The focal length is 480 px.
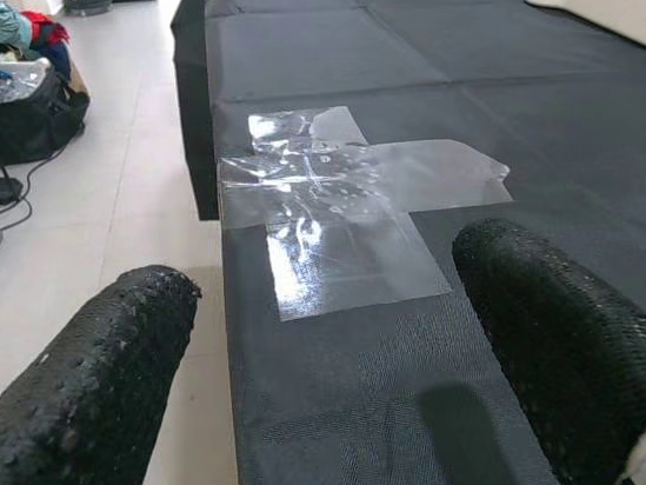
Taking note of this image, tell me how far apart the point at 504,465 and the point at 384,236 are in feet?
0.294

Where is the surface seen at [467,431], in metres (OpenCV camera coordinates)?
(0.036, 0.047, 0.121)

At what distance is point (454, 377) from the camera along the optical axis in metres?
0.134

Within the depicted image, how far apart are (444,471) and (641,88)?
286 millimetres

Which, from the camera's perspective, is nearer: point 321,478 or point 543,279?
point 543,279

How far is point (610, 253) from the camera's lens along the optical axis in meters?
0.176

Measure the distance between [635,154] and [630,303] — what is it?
20.0 centimetres

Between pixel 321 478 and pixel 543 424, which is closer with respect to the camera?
pixel 543 424

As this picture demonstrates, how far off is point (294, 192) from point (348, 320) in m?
0.075

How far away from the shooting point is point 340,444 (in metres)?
0.119

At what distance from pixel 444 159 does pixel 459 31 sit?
21.5 cm

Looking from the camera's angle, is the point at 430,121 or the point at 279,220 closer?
the point at 279,220

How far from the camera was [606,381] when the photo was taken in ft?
0.201

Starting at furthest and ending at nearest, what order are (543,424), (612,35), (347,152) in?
(612,35), (347,152), (543,424)

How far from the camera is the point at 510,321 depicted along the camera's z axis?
0.268 feet

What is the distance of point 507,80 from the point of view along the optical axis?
0.306 meters

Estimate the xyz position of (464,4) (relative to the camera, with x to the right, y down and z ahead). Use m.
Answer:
(0.133, -0.224, 0.455)

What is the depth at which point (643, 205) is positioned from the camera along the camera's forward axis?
0.198 metres

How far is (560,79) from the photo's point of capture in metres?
0.308

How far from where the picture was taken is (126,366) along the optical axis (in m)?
0.069

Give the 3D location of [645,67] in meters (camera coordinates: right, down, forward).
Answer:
(0.212, -0.115, 0.323)

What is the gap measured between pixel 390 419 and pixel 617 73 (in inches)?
11.82

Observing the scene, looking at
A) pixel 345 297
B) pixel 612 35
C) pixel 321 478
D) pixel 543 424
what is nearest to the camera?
pixel 543 424
